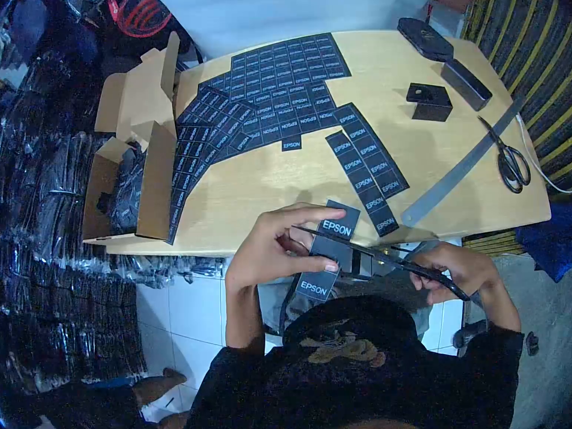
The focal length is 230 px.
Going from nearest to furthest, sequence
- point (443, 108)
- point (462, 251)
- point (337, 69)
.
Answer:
point (462, 251) < point (443, 108) < point (337, 69)

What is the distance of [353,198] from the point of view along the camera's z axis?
37.8cm

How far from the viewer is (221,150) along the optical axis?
0.47 m

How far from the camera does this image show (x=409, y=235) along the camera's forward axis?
0.34 metres

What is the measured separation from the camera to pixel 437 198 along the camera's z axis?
1.100ft

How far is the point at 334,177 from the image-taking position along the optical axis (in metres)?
0.39

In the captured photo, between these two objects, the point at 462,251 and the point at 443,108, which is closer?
the point at 462,251

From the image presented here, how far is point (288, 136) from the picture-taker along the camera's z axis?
0.43m

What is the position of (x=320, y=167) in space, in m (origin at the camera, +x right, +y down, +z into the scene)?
(0.063, -0.086, 0.403)

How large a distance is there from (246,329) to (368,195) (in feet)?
0.96

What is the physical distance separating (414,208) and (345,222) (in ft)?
0.60

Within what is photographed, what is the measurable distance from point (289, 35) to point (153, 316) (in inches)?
66.18

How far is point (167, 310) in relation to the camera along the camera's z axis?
3.995ft

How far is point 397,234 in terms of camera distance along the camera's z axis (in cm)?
34.3

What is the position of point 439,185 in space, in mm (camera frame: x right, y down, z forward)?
(277, -53, 339)

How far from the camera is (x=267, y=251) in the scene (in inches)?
9.51

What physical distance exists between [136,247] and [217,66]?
54.9 cm

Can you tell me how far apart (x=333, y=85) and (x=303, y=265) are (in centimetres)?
40.0

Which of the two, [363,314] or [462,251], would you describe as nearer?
[462,251]

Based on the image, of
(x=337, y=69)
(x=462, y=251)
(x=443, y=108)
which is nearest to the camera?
(x=462, y=251)

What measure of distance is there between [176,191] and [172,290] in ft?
3.37

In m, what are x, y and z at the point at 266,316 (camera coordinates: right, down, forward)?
(-0.050, 0.268, 0.556)
